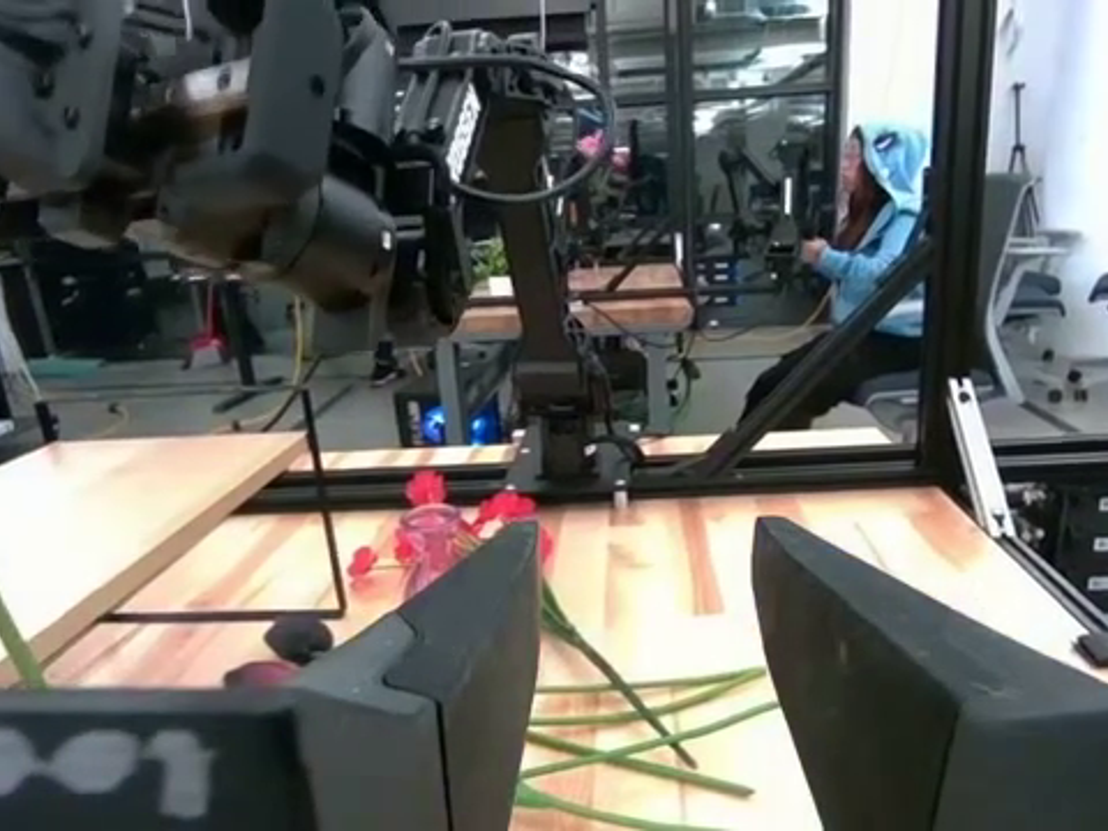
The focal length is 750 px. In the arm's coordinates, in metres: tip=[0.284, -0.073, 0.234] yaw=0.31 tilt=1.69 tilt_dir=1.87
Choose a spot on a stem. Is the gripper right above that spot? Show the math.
Stem: pixel (723, 785)
Spot straight below the gripper: below the picture
Offset right in the picture ≈ 0.053 m
Offset up in the picture ≈ 0.225 m
Picture right, in the arm's axes = (cos(yaw), sin(yaw)) = (cos(0.31), sin(0.31)) = (0.952, 0.305)
Picture up, in the arm's axes = (-sin(yaw), cos(yaw)) = (-0.305, 0.952)
Move = offset right · picture right + offset up · picture up = 0.053 · (0.952, 0.305) + 0.225 · (-0.305, 0.952) = (-0.018, 0.230) m
Goal = tip + move = (0.284, -0.073) + (-0.018, 0.230) = (0.266, 0.157) m
Distance to move = √((-0.018)² + 0.230²) = 0.231 m
Lined up (within 0.02 m)? 0.231 ≥ 0.02, so no
